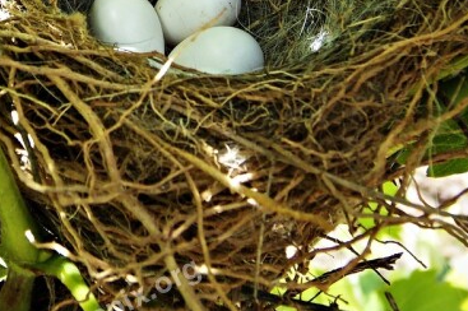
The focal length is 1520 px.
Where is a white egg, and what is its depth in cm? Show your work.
Pixel: (219, 51)
Endpoints: (171, 51), (263, 52)
Size in pixels = √((263 − 171)² + (52 − 51)²) = 92 px
Physical size ≈ 1.9 cm
Distance from the camera = focal length × physical size ÷ size in pixels = 1520 × 1.9 ÷ 92 = 31.4 cm
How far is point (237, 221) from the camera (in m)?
0.24
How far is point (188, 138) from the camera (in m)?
0.25
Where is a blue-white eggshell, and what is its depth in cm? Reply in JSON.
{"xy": [198, 4], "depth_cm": 32.7}
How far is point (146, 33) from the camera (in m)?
0.32
